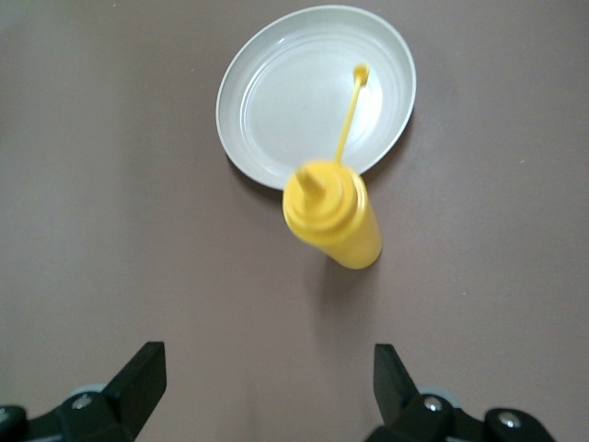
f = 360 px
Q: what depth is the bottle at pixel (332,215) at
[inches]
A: 7.2 in
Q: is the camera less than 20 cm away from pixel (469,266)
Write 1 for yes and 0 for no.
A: 0
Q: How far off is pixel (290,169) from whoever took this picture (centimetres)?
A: 35.3 cm
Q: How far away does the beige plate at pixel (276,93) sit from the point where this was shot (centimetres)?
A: 37.8 cm
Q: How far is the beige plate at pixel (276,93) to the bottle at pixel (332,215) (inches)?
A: 9.4 in
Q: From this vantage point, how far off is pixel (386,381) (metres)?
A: 0.129 m
